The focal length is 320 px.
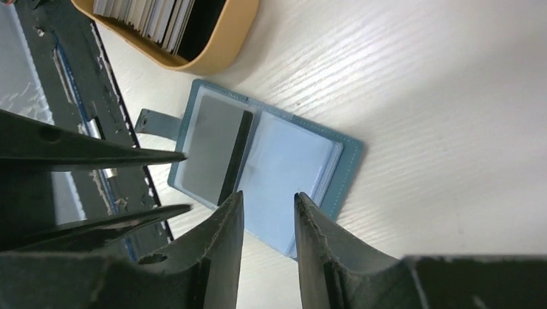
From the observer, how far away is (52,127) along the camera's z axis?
0.142 meters

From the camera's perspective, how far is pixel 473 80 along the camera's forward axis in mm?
191

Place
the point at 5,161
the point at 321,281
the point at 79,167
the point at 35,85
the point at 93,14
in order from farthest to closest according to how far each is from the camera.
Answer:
the point at 35,85, the point at 93,14, the point at 79,167, the point at 5,161, the point at 321,281

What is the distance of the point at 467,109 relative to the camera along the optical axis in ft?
0.634

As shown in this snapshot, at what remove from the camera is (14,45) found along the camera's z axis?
0.414 metres

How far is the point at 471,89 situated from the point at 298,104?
112 mm

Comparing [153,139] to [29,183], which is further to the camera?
[153,139]

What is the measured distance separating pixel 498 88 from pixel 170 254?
20.1 centimetres

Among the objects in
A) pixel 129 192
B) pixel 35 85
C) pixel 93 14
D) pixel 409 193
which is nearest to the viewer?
pixel 409 193

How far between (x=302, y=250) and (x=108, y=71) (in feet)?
1.050

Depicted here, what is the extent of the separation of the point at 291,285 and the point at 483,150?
0.168 metres

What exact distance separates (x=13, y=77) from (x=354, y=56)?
0.450m

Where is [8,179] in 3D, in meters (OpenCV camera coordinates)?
(-0.125, 0.012, 0.148)

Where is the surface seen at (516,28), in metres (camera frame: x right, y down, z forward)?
(0.137, -0.071, 0.181)

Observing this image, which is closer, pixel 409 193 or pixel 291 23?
pixel 409 193

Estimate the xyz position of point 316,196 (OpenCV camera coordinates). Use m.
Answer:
(0.031, 0.031, 0.231)

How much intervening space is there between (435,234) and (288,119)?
5.03 inches

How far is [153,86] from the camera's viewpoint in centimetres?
31.2

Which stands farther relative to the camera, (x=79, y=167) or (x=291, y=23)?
(x=291, y=23)

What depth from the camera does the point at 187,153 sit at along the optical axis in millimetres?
285

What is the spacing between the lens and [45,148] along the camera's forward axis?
0.454 ft

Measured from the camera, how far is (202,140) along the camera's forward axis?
0.902 ft

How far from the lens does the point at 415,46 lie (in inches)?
8.04
